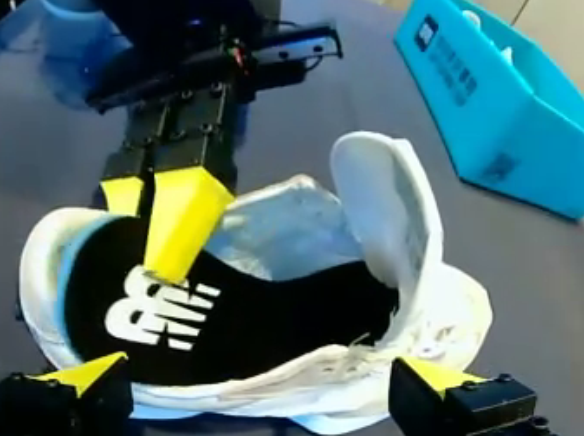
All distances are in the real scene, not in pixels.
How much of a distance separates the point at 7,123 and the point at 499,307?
50.4cm

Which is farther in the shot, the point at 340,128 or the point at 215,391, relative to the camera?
the point at 340,128

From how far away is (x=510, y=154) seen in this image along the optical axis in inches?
14.40

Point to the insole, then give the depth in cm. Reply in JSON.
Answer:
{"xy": [264, 300], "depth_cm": 17.7}

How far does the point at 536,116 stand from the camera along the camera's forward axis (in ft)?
1.043

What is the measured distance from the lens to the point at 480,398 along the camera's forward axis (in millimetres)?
71

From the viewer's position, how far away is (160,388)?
0.383ft

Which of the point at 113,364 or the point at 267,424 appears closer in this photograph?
the point at 113,364

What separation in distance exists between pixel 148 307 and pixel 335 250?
0.089m

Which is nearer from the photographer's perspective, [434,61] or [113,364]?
[113,364]

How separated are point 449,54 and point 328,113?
0.716 ft

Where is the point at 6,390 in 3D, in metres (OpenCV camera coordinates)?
(-0.064, 0.039, 0.056)

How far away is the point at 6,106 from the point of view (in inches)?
10.49

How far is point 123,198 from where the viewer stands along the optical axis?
138 millimetres

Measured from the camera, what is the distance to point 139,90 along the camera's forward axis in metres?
0.158

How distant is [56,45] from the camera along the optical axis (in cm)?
33.9

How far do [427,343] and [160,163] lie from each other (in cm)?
16.2

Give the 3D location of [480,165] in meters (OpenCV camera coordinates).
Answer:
(0.222, -0.062, 0.385)
